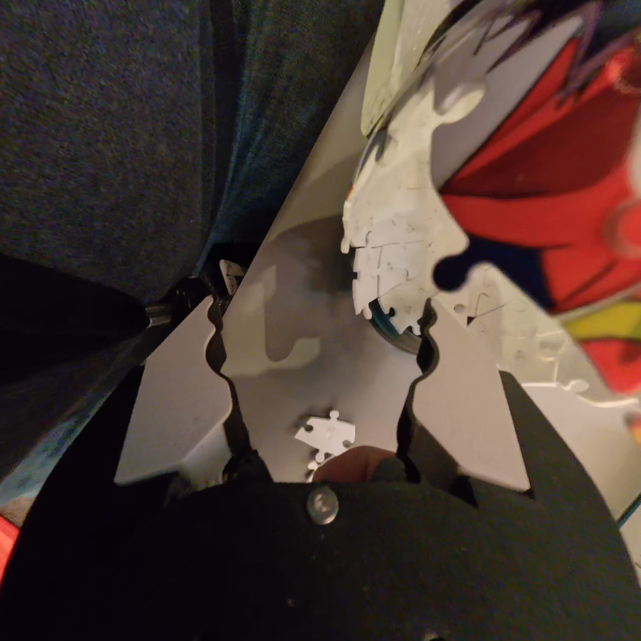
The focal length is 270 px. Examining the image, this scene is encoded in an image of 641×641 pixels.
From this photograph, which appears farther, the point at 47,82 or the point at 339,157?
the point at 339,157

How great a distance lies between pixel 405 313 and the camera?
0.137 metres

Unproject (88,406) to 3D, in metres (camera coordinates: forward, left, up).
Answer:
(0.162, 0.139, -0.052)

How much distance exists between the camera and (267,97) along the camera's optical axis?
6.52 inches

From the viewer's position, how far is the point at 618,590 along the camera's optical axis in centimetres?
4.3

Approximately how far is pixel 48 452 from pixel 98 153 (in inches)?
9.05

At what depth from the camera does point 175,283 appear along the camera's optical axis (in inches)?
4.78

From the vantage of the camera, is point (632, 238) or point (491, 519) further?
point (491, 519)

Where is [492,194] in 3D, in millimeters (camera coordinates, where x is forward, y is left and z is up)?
(35, -22, 16)

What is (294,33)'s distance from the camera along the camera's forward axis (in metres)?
0.155

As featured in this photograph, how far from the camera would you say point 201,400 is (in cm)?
7.4

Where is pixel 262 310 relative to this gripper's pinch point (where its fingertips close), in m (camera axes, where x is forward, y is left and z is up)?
(0.009, 0.035, -0.009)

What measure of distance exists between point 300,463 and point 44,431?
0.411 feet

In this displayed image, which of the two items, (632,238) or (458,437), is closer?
(632,238)

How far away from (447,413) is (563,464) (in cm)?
2.5

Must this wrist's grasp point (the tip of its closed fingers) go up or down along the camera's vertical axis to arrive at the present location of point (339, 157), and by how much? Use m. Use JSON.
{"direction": "up", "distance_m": 0.077}

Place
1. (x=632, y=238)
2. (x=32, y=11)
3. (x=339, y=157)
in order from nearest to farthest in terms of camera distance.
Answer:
(x=632, y=238) → (x=32, y=11) → (x=339, y=157)

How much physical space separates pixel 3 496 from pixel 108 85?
0.286 metres

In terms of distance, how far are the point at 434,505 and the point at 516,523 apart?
0.054 ft

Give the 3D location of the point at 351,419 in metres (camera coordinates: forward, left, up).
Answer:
(0.168, -0.019, -0.062)

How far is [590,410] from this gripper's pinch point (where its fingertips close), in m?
0.181

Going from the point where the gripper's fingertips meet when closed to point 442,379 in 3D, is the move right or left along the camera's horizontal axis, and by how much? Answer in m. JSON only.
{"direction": "right", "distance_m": 0.037}

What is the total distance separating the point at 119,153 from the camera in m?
0.069

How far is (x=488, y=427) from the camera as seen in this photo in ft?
0.223

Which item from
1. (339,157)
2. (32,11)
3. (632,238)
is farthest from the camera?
(339,157)

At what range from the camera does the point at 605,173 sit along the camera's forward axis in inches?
1.09

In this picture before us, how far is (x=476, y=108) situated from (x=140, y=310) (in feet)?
0.354
